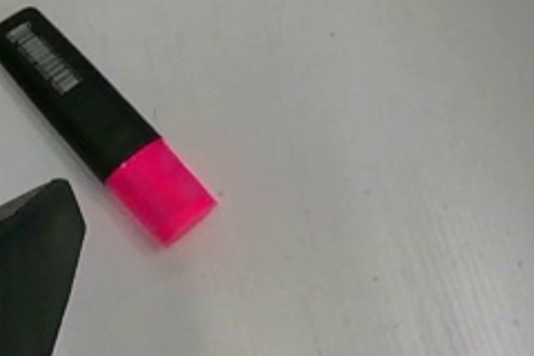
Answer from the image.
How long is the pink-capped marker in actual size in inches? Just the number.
4.2

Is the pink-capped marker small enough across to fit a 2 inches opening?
Yes.

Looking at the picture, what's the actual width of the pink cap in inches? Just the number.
1.3

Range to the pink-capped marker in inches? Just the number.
12.3

